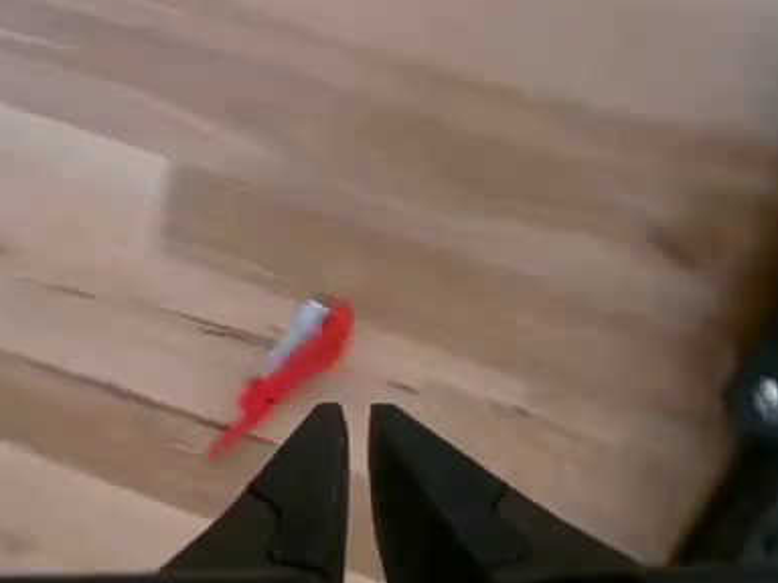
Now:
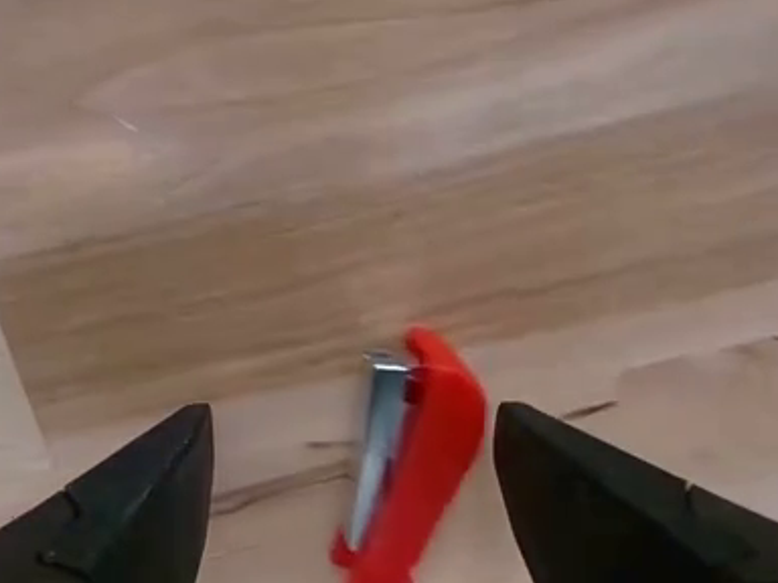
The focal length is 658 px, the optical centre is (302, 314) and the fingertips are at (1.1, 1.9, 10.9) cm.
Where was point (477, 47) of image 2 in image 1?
[438, 195]
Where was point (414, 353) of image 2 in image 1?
[333, 306]
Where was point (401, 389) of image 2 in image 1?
[319, 320]
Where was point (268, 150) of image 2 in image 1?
[323, 184]
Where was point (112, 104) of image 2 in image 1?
[268, 128]
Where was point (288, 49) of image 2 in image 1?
[355, 149]
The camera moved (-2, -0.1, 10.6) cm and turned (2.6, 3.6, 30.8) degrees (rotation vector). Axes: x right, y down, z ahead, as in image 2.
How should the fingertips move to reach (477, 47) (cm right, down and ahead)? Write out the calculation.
Match in image 1: (438, 195)
Lens distortion: small
Without the rotation = (438, 195) rotated by (-2.6, -3.6, -30.8) degrees = (326, 184)
Shift in x = 326 - 477 = -151 px
Pixels from centre = 326 - 302 = 24 px
Depth = (focal length * move right - pixels from centre * move ahead) / shift = (658 * (-2) - 24 * 10.6) / (-151) = (-1316 - 254.4) / (-151) = -1570.4 / (-151) = 10.4 cm
Right of the camera = (x - centre x) * depth / focal length = (477 - 302) * 10.4 / 658 = 2.8 cm
Down from the camera = (y - centre y) * depth / focal length = (47 - 314) * 10.4 / 658 = -4.2 cm
From the fingertips = (right, down, depth) - fingertips = (2.8, -4.2, 10.4) - (1.1, 1.9, 10.9) = (1.7, -6.1, -0.5) cm
Is that point where the fingertips would close? no
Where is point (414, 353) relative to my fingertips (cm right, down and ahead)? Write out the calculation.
Match in image 1: (333, 306)
Lens distortion: small
Without the rotation = (333, 306) rotated by (-2.6, -3.6, -30.8) degrees = (293, 331)
Shift in x = 293 - 414 = -121 px
Pixels from centre = 293 - 302 = -9 px
Depth = (focal length * move right - pixels from centre * move ahead) / shift = (658 * (-2) - (-9) * 10.6) / (-121) = (-1316 - (-95.4)) / (-121) = -1220.6 / (-121) = 10.1 cm
Right of the camera = (x - centre x) * depth / focal length = (414 - 302) * 10.1 / 658 = 1.7 cm
Down from the camera = (y - centre y) * depth / focal length = (353 - 314) * 10.1 / 658 = 0.6 cm
From the fingertips = (right, down, depth) - fingertips = (1.7, 0.6, 10.1) - (1.1, 1.9, 10.9) = (0.6, -1.3, -0.8) cm
Is that point where the fingertips would close? maybe
